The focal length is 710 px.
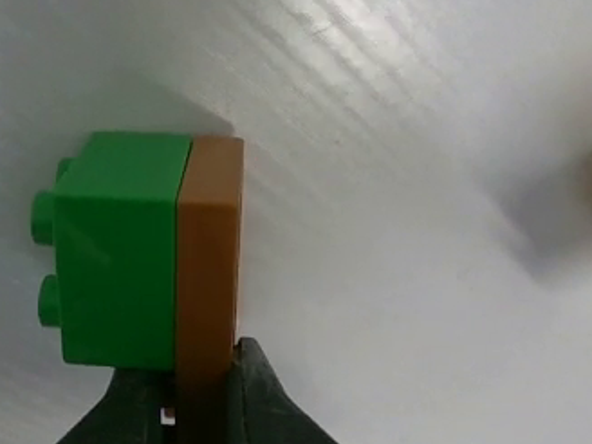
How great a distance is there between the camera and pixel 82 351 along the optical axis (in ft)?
0.377

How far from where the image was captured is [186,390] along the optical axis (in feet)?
0.388

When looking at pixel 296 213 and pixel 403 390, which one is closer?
pixel 296 213

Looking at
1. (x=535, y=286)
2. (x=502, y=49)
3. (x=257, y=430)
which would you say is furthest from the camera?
(x=535, y=286)

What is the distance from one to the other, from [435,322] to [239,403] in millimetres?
73

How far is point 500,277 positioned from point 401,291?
0.89 inches

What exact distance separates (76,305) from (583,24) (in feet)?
0.345

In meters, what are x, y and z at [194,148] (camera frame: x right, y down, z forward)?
(-0.018, -0.013, 0.125)

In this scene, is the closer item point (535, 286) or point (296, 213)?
point (296, 213)

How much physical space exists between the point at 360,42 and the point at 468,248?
2.08 inches

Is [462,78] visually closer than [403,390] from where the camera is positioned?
Yes

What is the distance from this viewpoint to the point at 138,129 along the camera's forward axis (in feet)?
0.426

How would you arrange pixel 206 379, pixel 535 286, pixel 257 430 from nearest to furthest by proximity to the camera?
1. pixel 257 430
2. pixel 206 379
3. pixel 535 286

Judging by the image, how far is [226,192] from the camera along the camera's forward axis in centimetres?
11.0

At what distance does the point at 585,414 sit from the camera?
0.192 metres

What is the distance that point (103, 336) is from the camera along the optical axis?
114mm

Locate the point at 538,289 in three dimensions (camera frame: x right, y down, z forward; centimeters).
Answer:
(5.4, 1.6, 16.8)

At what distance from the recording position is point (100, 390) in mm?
156

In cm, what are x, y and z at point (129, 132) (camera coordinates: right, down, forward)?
(-3.1, -1.6, 12.9)

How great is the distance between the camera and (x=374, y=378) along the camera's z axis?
0.171 m

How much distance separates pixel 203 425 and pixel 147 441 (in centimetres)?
3.2

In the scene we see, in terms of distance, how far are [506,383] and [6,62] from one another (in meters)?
0.137

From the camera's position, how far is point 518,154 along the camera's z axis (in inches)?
5.90
